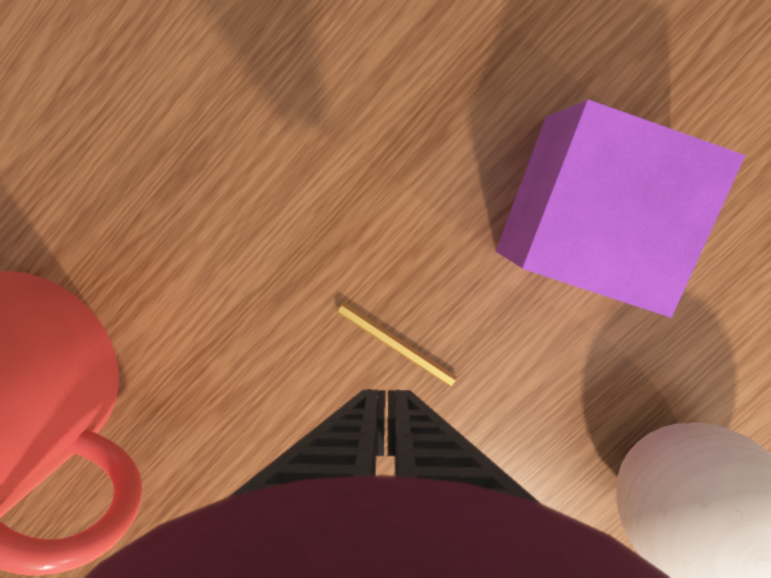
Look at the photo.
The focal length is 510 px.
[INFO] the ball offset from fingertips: right 10.7 centimetres, down 4.4 centimetres, forward 2.2 centimetres
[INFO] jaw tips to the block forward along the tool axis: 3.1 centimetres
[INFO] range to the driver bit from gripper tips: 6.9 centimetres
